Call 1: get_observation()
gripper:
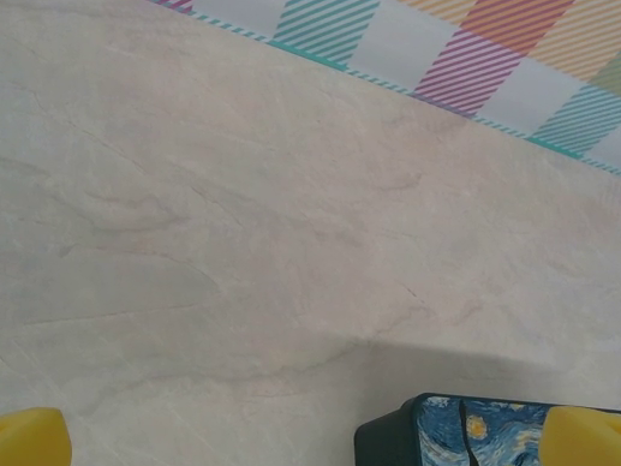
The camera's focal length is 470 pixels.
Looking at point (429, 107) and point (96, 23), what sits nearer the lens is point (96, 23).
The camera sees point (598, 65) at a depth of 54 centimeters.
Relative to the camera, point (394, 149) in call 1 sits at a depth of 48 centimeters.
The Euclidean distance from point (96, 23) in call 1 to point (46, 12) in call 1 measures 4 centimeters.
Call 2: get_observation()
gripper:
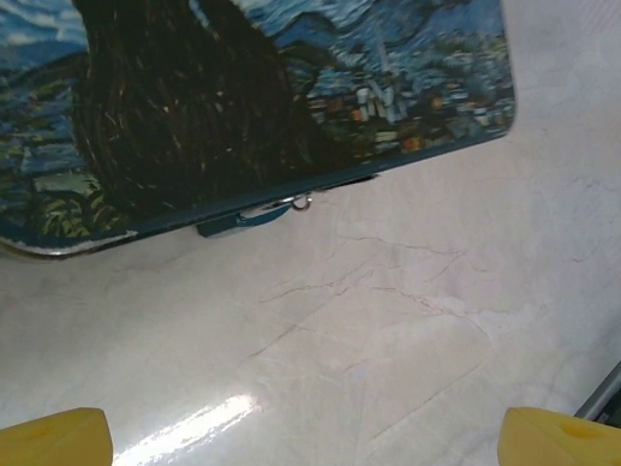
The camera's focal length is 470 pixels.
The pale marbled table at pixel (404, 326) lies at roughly 24 centimeters from the camera.
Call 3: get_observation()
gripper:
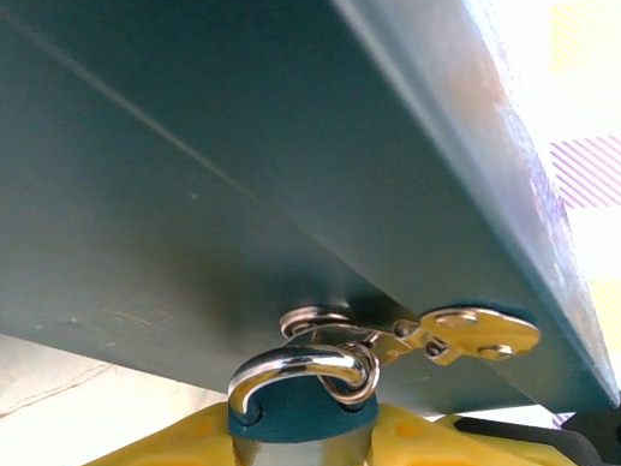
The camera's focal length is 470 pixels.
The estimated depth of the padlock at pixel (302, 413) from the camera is 8 centimeters.
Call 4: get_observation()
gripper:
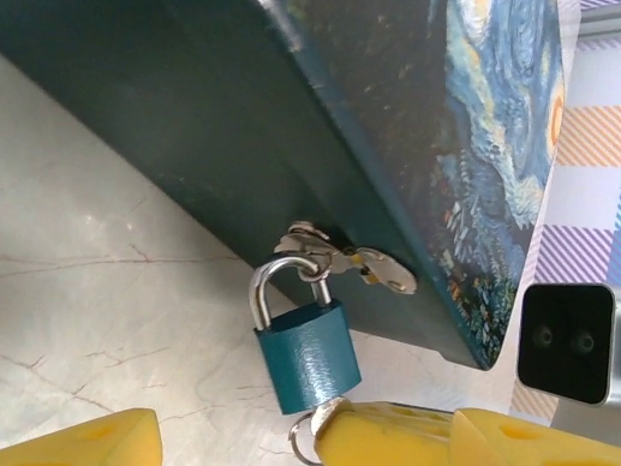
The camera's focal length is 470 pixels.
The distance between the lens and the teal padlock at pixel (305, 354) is 12 centimeters.
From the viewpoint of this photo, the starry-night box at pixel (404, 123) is 9 centimeters away.
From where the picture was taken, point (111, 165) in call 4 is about 12 centimeters away.
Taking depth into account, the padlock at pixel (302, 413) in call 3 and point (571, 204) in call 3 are 63 centimeters apart.
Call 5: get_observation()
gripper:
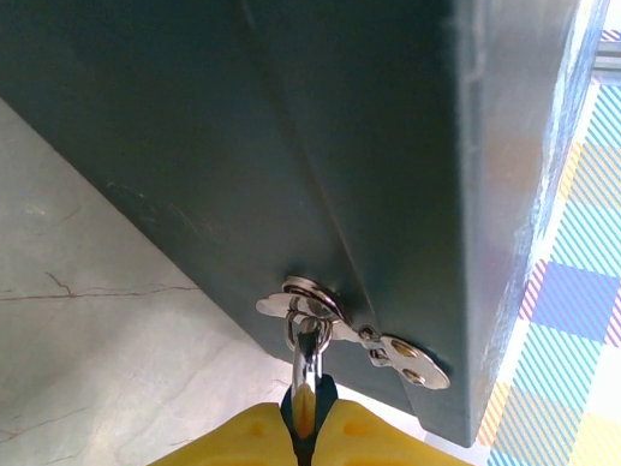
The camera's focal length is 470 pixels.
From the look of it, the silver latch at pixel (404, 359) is 8 centimeters from the camera.
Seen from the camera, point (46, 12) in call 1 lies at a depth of 40 centimeters.
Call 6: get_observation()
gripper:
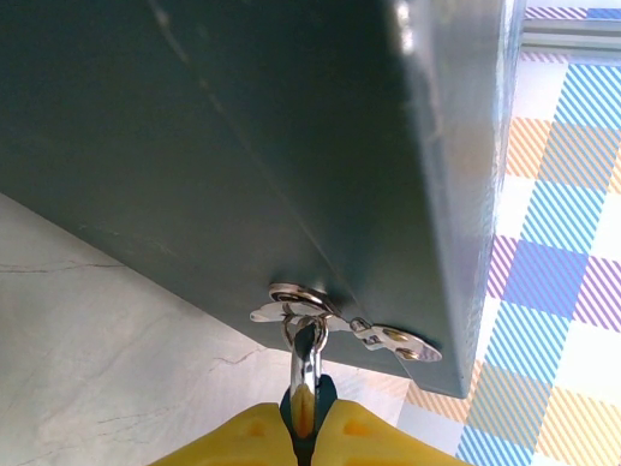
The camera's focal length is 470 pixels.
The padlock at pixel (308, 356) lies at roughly 9 centimeters from the camera.
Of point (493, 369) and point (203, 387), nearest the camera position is point (203, 387).
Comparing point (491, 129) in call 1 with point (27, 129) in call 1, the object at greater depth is point (491, 129) in call 1.
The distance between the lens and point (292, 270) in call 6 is 9 centimeters.
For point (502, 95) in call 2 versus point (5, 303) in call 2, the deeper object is point (502, 95) in call 2.
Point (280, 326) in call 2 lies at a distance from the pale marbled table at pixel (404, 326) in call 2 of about 8 centimeters.
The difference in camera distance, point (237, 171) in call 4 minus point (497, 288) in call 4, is -5 centimeters.
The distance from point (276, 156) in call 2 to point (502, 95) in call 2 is 11 centimeters.
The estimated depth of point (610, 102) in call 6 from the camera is 66 centimeters.
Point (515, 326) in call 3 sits 6 centimeters from the camera.
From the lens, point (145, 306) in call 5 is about 11 centimeters away.
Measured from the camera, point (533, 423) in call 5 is 61 centimeters away.
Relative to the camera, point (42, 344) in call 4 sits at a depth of 11 centimeters.
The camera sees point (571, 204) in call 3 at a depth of 61 centimeters.
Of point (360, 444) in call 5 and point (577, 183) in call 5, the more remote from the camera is point (577, 183) in call 5.
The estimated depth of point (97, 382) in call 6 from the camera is 13 centimeters.
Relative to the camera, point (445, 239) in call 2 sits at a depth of 27 centimeters.
